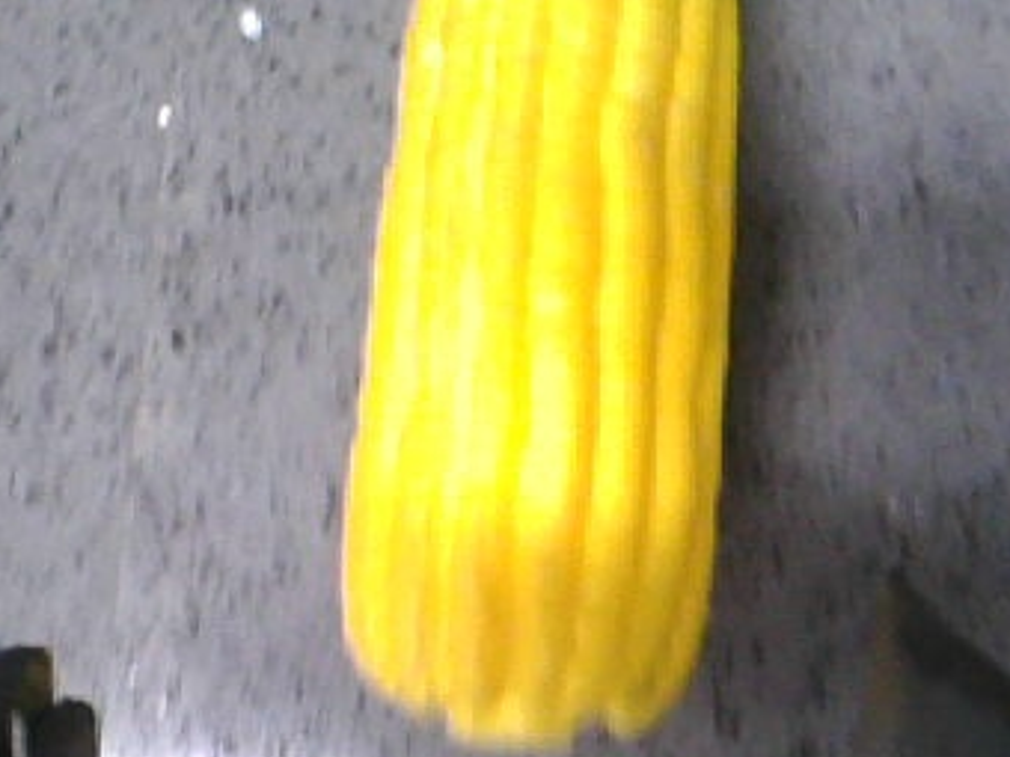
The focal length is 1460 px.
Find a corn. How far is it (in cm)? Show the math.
Pixel: (530, 503)
Opposite edges: (385, 191), (732, 215)
Size in pixels = √((732 − 385)² + (215 − 191)²) = 348 px
Physical size ≈ 4.9 cm
Distance from the camera = focal length × physical size / size in pixels = 1460 × 4.9 / 348 = 20.6 cm
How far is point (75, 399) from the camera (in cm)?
24.6
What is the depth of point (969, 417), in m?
0.224
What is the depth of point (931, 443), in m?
0.224
